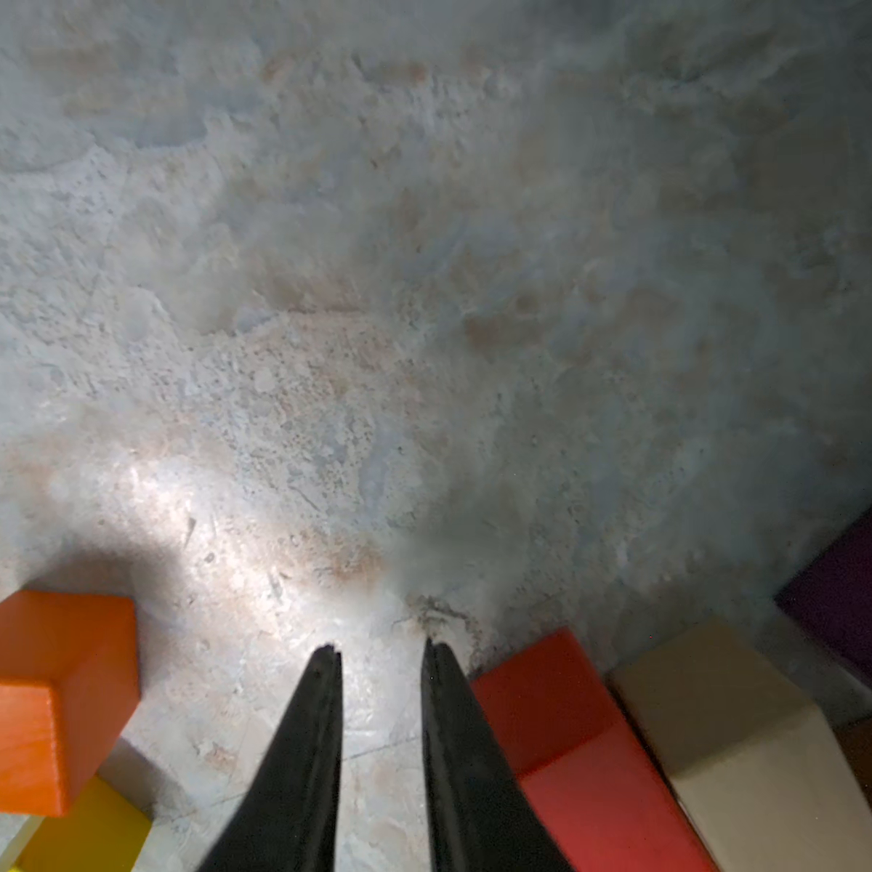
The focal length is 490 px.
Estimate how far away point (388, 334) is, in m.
0.10
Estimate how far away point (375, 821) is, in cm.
12.4
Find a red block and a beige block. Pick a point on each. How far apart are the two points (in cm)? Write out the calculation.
Red block: pixel (603, 804), depth: about 9.2 cm
Beige block: pixel (739, 737), depth: about 8.9 cm
Difference across the image: about 2.7 cm
Depth difference = 9.2 - 8.9 = 0.3 cm
Distance = sqrt(difference across the image^2 + depth difference^2) = sqrt(2.7^2 + 0.3^2) = 2.7 cm
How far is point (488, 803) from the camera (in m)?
0.06
